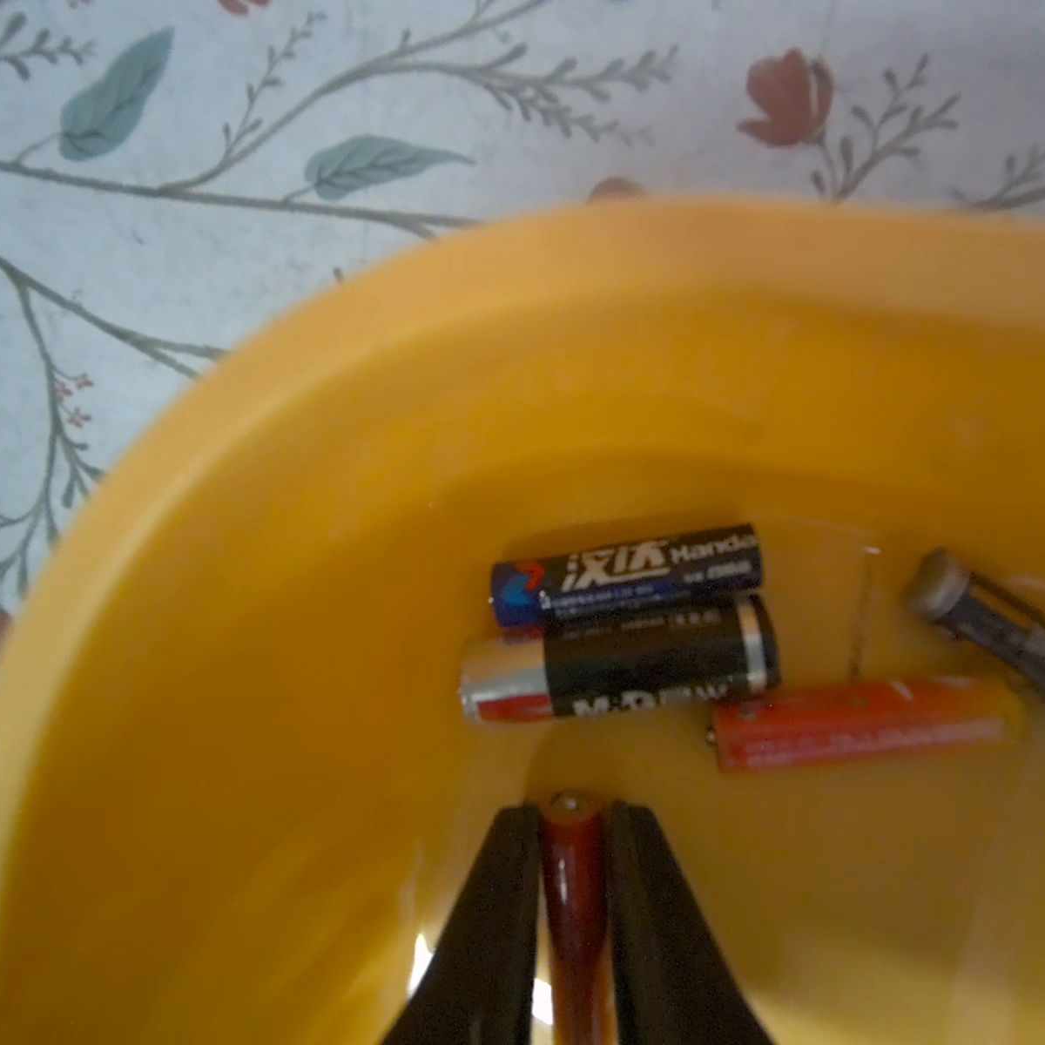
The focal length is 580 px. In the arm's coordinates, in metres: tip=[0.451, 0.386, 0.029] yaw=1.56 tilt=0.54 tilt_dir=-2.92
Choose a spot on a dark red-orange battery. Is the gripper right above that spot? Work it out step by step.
Dark red-orange battery: at (573, 904)
Where the gripper would land: (575, 845)
Offset right in the image ≈ 0.002 m
Offset up in the image ≈ 0.000 m
Image right, in the arm's axes = (cos(yaw), sin(yaw)) = (cos(1.56), sin(1.56)) = (0.011, 1.000)
Image up, in the arm's axes = (-sin(yaw), cos(yaw)) = (-1.000, 0.011)
Move = offset right × image right + offset up × image up = 0.002 × (0.011, 1.000) + 0.000 × (-1.000, 0.011) = (0.000, 0.002) m
Target = tip + move = (0.451, 0.386) + (0.000, 0.002) = (0.451, 0.388) m
Distance to move = √(0.000² + 0.002²) = 0.002 m
Lined up (within 0.02 m)? 0.002 < 0.02, so yes
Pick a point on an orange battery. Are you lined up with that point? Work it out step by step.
Orange battery: at (865, 724)
Where the gripper would land: (575, 845)
Offset right in the image ≈ 0.044 m
Offset up in the image ≈ 0.020 m
Image right, in the arm's axes = (cos(yaw), sin(yaw)) = (cos(1.56), sin(1.56)) = (0.011, 1.000)
Image up, in the arm's axes = (-sin(yaw), cos(yaw)) = (-1.000, 0.011)
Move = offset right × image right + offset up × image up = 0.044 × (0.011, 1.000) + 0.020 × (-1.000, 0.011) = (-0.020, 0.044) m
Target = tip + move = (0.451, 0.386) + (-0.020, 0.044) = (0.431, 0.430) m
Distance to move = √((-0.020)² + 0.044²) = 0.048 m
Lined up (within 0.02 m)? 0.048 ≥ 0.02, so no
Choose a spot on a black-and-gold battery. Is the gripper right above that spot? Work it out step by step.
Black-and-gold battery: at (621, 656)
Where the gripper would land: (575, 845)
Offset right in the image ≈ 0.008 m
Offset up in the image ≈ 0.030 m
Image right, in the arm's axes = (cos(yaw), sin(yaw)) = (cos(1.56), sin(1.56)) = (0.011, 1.000)
Image up, in the arm's axes = (-sin(yaw), cos(yaw)) = (-1.000, 0.011)
Move = offset right × image right + offset up × image up = 0.008 × (0.011, 1.000) + 0.030 × (-1.000, 0.011) = (-0.030, 0.008) m
Target = tip + move = (0.451, 0.386) + (-0.030, 0.008) = (0.421, 0.394) m
Distance to move = √((-0.030)² + 0.008²) = 0.031 m
Lined up (within 0.02 m)? 0.031 ≥ 0.02, so no
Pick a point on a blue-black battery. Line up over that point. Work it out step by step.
Blue-black battery: at (625, 571)
Where the gripper would land: (575, 845)
Offset right in the image ≈ 0.008 m
Offset up in the image ≈ 0.042 m
Image right, in the arm's axes = (cos(yaw), sin(yaw)) = (cos(1.56), sin(1.56)) = (0.011, 1.000)
Image up, in the arm's axes = (-sin(yaw), cos(yaw)) = (-1.000, 0.011)
Move = offset right × image right + offset up × image up = 0.008 × (0.011, 1.000) + 0.042 × (-1.000, 0.011) = (-0.042, 0.008) m
Target = tip + move = (0.451, 0.386) + (-0.042, 0.008) = (0.409, 0.394) m
Distance to move = √((-0.042)² + 0.008²) = 0.043 m
Lined up before moving (within 0.02 m)? 0.043 ≥ 0.02, so no
